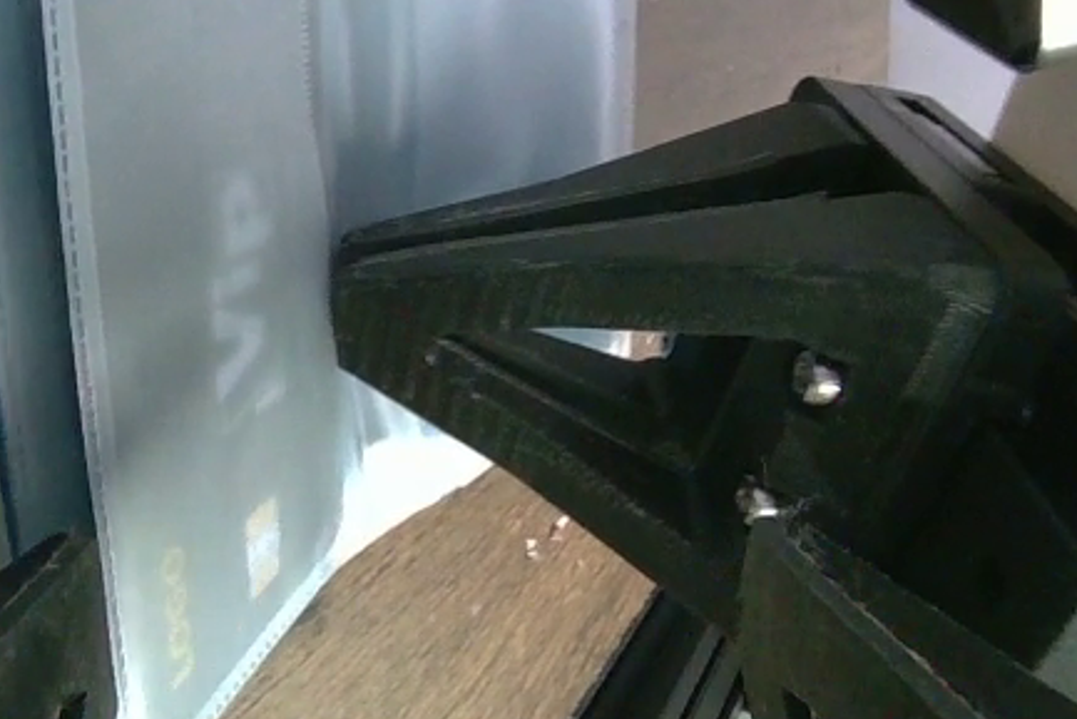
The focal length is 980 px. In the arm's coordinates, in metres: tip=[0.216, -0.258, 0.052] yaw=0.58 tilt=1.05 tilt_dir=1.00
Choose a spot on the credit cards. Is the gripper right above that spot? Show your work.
Credit cards: pixel (205, 349)
Going straight down, the gripper lands at: (206, 527)
Error right in the picture ~ 0.001 m
Error up in the picture ~ 0.021 m
Picture right, in the arm's axes = (cos(yaw), sin(yaw)) = (cos(0.58), sin(0.58)) = (0.836, 0.548)
Picture up, in the arm's axes = (-sin(yaw), cos(yaw)) = (-0.548, 0.836)
Move = error right * picture right + error up * picture up = 0.001 * (0.836, 0.548) + 0.021 * (-0.548, 0.836) = (-0.011, 0.018) m
New position = tip + move = (0.216, -0.258) + (-0.011, 0.018) = (0.205, -0.240) m
Length of the move = sqrt((-0.011)**2 + 0.018**2) = 0.021 m
Lined up (within 0.02 m)? 0.021 >= 0.02, so no
